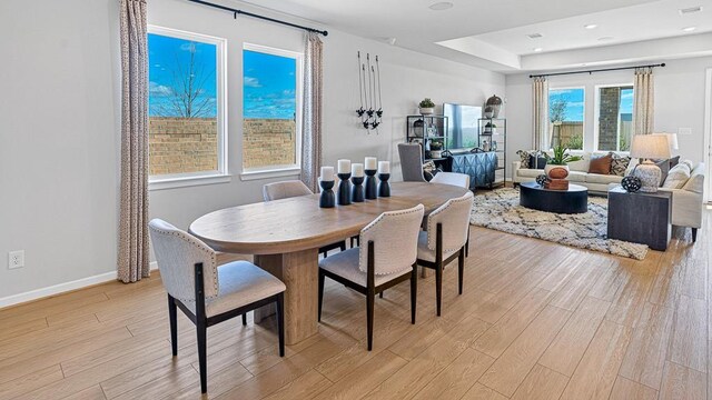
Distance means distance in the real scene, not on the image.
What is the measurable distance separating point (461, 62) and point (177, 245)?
23.7ft

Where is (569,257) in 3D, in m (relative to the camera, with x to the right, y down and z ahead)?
(2.21, 0.59, 4.24)

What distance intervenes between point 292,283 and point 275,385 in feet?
1.85

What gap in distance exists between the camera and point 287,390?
2.06 meters

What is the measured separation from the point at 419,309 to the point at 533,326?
0.77 metres

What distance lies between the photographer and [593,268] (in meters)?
3.90

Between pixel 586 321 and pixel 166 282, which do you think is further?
pixel 586 321

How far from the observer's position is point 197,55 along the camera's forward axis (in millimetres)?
4027

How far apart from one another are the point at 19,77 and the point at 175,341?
2245 millimetres

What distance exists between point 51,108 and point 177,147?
1.07m

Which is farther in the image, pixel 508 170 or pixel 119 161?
pixel 508 170

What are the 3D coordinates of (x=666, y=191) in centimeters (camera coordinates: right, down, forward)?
(343, -9, 452)

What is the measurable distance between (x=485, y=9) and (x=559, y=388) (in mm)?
3873

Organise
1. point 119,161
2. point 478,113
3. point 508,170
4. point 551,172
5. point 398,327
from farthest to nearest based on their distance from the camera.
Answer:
1. point 508,170
2. point 478,113
3. point 551,172
4. point 119,161
5. point 398,327

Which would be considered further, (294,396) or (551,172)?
(551,172)

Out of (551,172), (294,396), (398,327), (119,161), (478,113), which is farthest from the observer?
(478,113)

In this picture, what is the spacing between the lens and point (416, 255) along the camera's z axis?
8.90ft

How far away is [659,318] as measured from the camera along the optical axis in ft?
9.32

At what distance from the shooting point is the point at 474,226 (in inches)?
218

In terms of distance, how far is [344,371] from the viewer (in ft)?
7.29

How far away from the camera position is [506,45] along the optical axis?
7.48 m

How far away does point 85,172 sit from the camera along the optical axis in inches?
129

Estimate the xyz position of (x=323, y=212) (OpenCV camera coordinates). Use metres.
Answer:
(-0.22, 0.09, 2.75)
